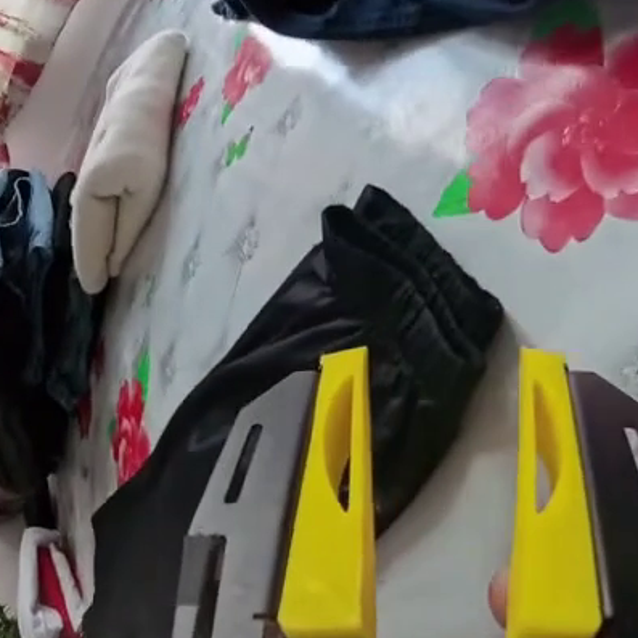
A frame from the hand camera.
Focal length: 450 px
Prompt: Would the point at (166, 37) be more than 0.4 m from the camera in this shot? Return JSON.
Response: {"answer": true}

Prompt: Give the depth of the point at (433, 20) relative to the camera. Report lengths in meters. Return JSON.
Response: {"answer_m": 0.269}

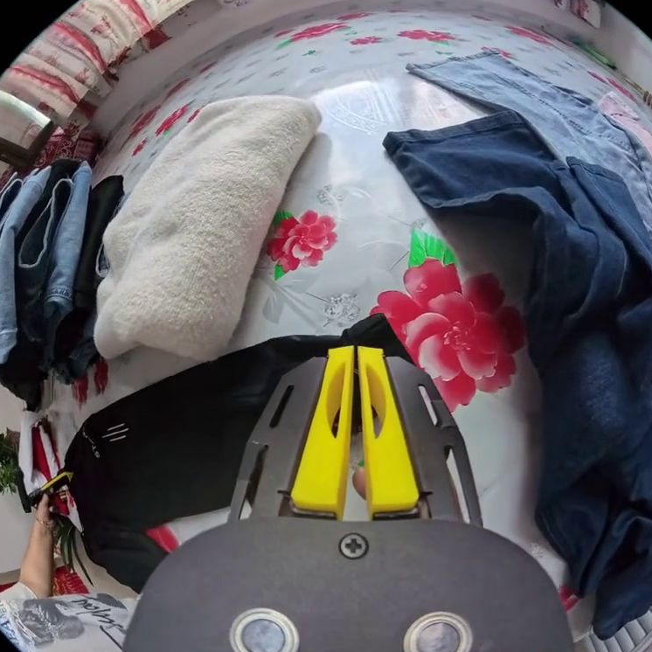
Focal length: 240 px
Prompt: Would the point at (291, 176) be more than 0.19 m from the camera in this shot? Return JSON.
Response: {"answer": true}

Prompt: Give the depth of the point at (315, 308) relative to the camera. Report lengths in meters. Return JSON.
Response: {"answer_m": 0.254}

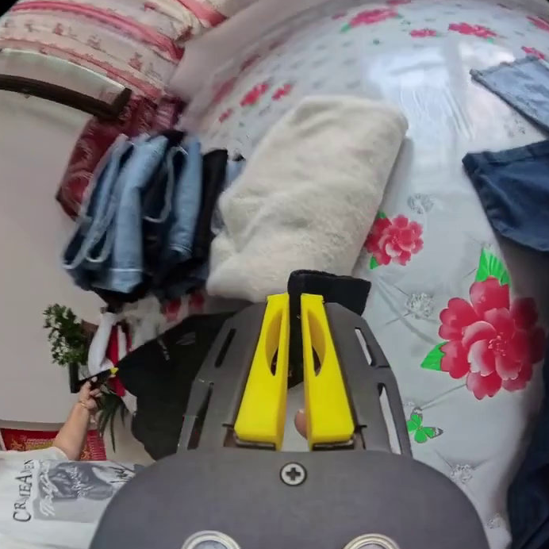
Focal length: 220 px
Prompt: Would the point at (375, 316) be more than 0.7 m from the camera in this shot? Return JSON.
Response: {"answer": false}

Prompt: Give the depth of the point at (264, 232) relative to the camera. Report lengths in meters. Return JSON.
Response: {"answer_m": 0.299}

